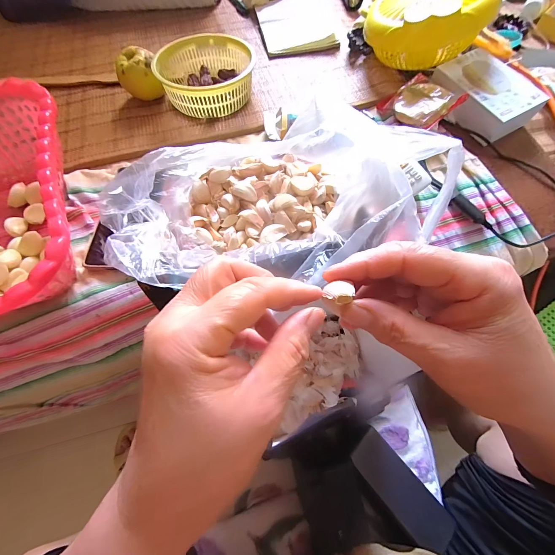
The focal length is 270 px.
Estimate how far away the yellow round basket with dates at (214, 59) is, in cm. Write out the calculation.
Opposite edges: (151, 65), (254, 65)
Actual span ≈ 16.7 cm
Span in pixels = 254 − 151 = 103 px
Distance = focal length × actual span / span in pixels = 270 × 16.7 / 103 = 43.8 cm
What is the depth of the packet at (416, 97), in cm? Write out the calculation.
Opposite edges: (376, 109), (467, 96)
Actual span ≈ 13.7 cm
Span in pixels = √((467 − 376)² + (109 − 96)²) = 92 px
Distance = focal length × actual span / span in pixels = 270 × 13.7 / 92 = 40.2 cm
